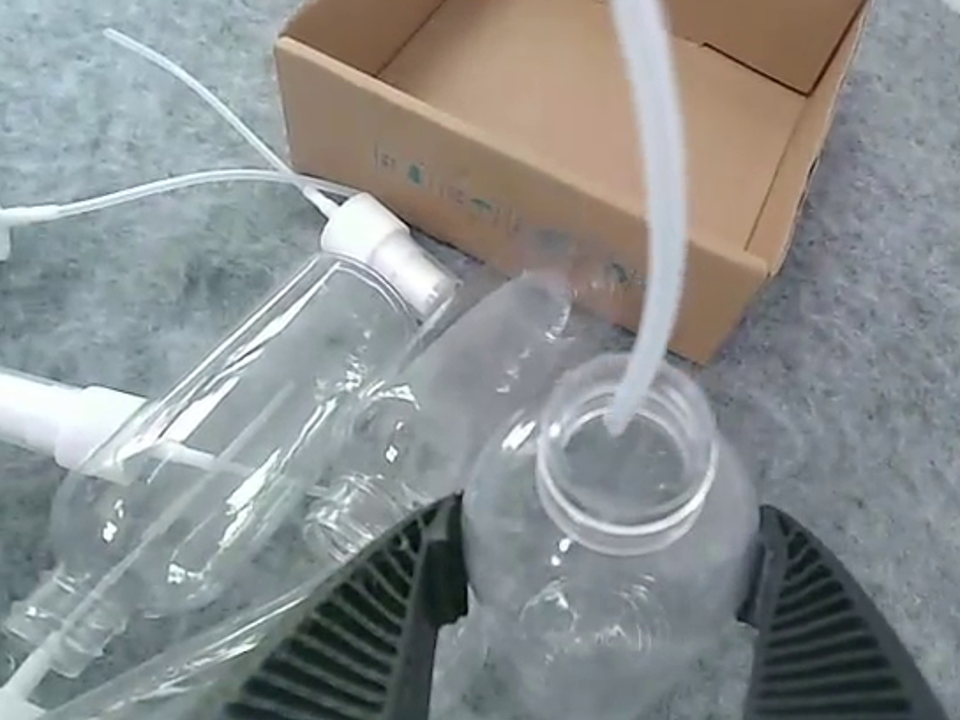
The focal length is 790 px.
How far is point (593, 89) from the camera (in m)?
0.298
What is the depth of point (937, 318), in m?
0.277
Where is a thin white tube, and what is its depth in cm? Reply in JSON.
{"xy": [113, 34], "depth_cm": 27.1}
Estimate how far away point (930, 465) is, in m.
0.251
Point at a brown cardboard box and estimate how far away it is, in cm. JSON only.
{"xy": [454, 85], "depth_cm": 28.6}
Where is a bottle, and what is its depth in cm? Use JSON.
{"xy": [611, 544], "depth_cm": 11.2}
